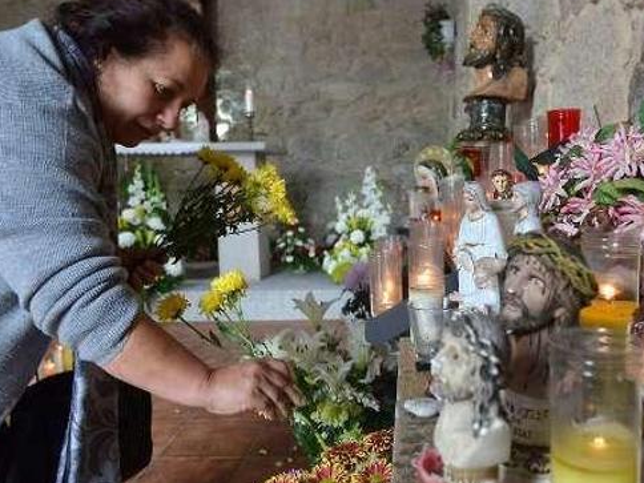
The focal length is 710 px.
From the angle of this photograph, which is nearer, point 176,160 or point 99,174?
point 99,174

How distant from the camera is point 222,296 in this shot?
171cm

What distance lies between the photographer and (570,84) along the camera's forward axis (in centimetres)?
209

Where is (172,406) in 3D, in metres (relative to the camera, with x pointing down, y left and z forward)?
(0.67, 0.60, 2.97)

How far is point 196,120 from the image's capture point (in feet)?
17.9

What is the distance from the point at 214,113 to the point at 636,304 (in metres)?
5.09

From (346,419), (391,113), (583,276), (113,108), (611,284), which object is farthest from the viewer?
(391,113)

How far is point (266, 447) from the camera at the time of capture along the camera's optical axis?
97.6 inches

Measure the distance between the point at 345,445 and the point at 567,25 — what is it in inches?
56.8

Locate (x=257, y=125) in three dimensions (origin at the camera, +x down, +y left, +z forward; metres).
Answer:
(-0.93, 0.50, 5.84)

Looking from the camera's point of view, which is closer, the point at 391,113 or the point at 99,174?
the point at 99,174

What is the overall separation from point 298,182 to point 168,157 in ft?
3.37

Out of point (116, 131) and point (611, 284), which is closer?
point (611, 284)

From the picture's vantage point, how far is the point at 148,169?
5.44 metres

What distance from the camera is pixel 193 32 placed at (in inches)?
46.7

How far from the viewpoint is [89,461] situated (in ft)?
4.75

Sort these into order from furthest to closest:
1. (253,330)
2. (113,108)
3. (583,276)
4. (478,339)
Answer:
(253,330) → (113,108) → (583,276) → (478,339)

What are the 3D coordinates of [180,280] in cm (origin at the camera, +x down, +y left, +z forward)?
(26, 94, 494)

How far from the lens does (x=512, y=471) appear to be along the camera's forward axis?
761 millimetres

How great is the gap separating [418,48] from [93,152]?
4867mm

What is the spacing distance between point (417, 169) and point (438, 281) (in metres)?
0.72

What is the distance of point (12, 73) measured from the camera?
3.45 feet

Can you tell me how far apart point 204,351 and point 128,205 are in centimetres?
204
